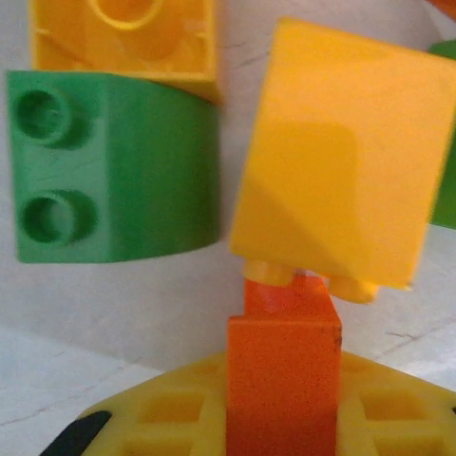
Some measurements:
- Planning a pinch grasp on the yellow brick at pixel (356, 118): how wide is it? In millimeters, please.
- I'd put it at 31 millimeters.
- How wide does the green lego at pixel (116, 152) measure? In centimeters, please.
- The green lego at pixel (116, 152): about 3.9 centimeters.
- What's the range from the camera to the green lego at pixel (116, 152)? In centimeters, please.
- The camera is 6.1 centimeters from the green lego at pixel (116, 152).
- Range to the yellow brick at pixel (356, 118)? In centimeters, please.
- That's 5.9 centimeters.
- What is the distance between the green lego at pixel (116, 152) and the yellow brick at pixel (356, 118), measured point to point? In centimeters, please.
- They're about 4.0 centimeters apart.
